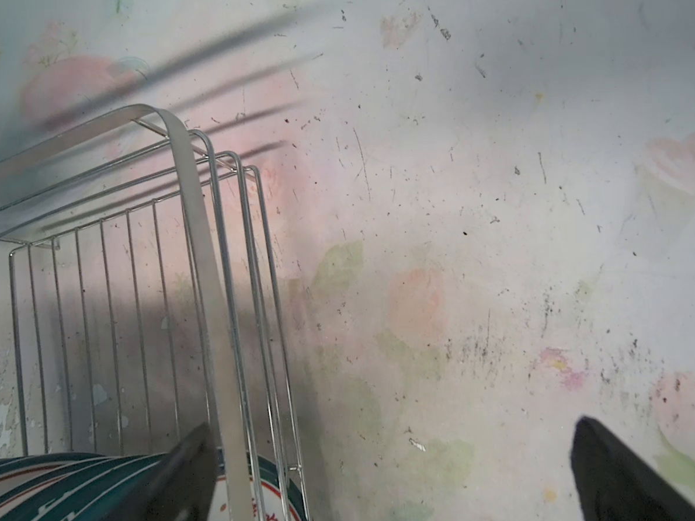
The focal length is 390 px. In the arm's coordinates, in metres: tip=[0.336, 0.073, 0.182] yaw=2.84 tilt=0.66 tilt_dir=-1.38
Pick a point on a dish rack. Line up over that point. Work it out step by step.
Dish rack: pixel (121, 326)
Where the gripper would land: (476, 329)
Offset right in the picture ≈ -0.313 m
Offset up in the picture ≈ -0.013 m
Picture right, in the arm's axes = (cos(yaw), sin(yaw)) = (cos(2.84), sin(2.84)) = (-0.955, 0.297)
Picture up, in the arm's axes = (-sin(yaw), cos(yaw)) = (-0.297, -0.955)
Move = offset right × picture right + offset up × picture up = -0.313 × (-0.955, 0.297) + (-0.013) × (-0.297, -0.955) = (0.303, -0.081) m
Target = tip + move = (0.336, 0.073) + (0.303, -0.081) = (0.639, -0.008) m
Length of the move = √(0.303² + (-0.081)²) = 0.314 m
Lined up already (within 0.02 m)? 0.314 ≥ 0.02, so no
